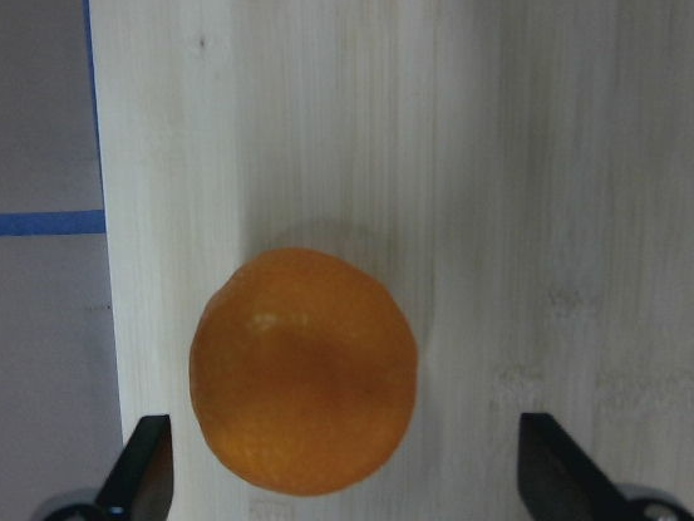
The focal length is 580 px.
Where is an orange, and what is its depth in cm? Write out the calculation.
Position in the image: (305, 352)
Opposite edges: (265, 487), (341, 259)
Apparent span = √((341 − 265)² + (487 − 259)²) = 240 px
True span ≈ 7.1 cm
Depth = focal length × true span ÷ apparent span = 580 × 7.1 ÷ 240 = 17.2 cm
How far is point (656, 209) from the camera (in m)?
0.20
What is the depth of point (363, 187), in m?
0.21
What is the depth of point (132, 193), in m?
0.23
